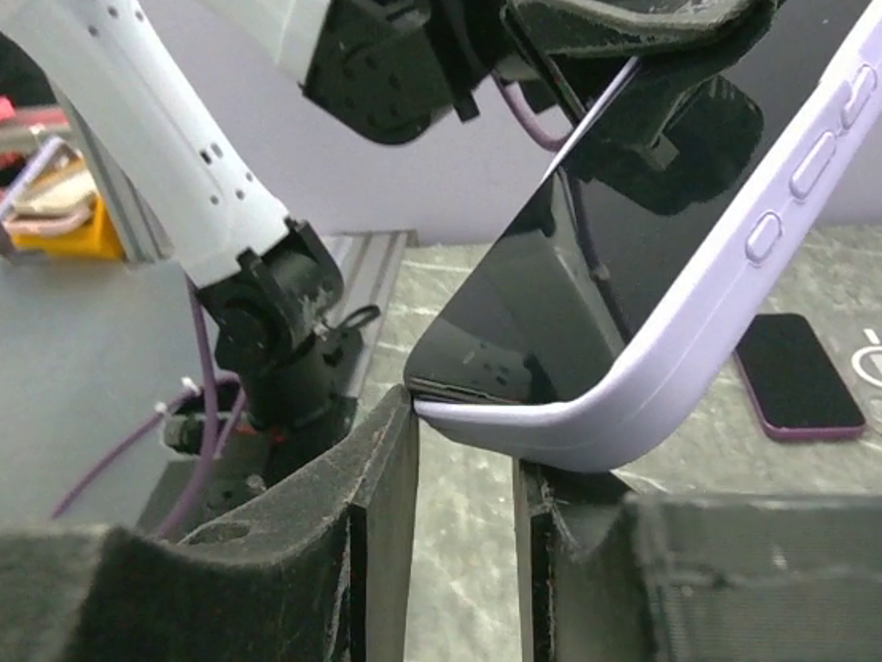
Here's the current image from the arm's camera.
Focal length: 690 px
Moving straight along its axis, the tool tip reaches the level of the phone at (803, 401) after 19.8 centimeters.
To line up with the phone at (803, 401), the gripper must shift right.
